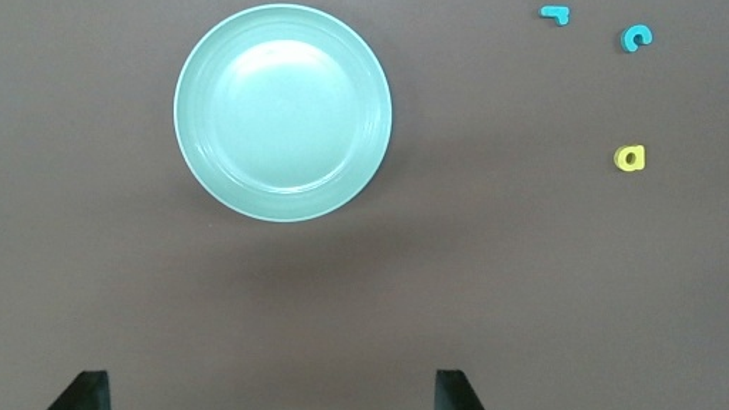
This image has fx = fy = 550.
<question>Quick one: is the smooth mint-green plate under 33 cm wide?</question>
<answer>Yes</answer>
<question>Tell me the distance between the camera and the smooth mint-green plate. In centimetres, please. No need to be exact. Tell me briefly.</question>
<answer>About 52 cm.</answer>
